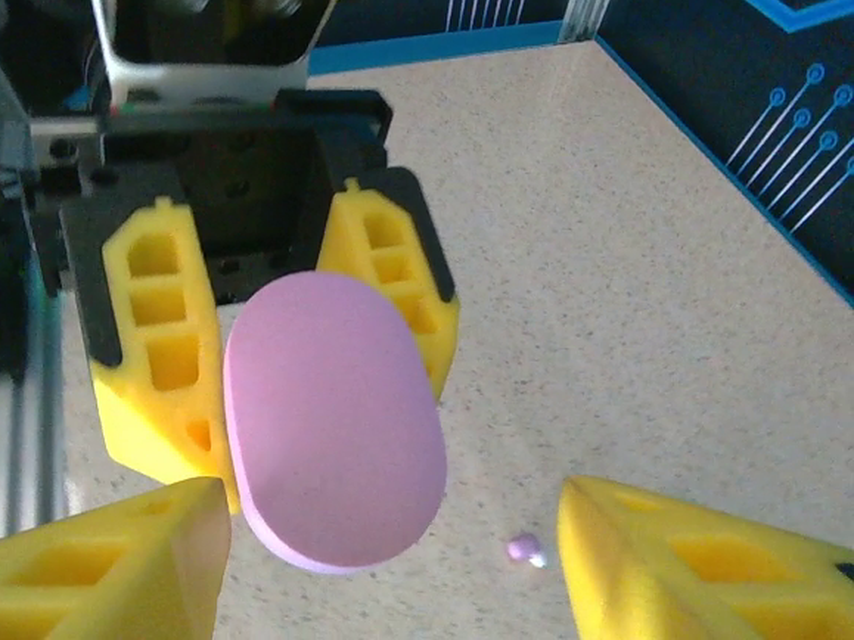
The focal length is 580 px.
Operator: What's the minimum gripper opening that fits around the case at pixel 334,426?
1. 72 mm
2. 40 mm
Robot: 2.
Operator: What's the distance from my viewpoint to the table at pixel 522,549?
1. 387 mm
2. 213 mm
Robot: 1.
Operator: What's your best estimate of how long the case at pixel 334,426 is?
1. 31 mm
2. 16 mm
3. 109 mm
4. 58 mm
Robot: 4.
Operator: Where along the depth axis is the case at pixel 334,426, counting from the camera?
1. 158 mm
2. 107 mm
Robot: 2.
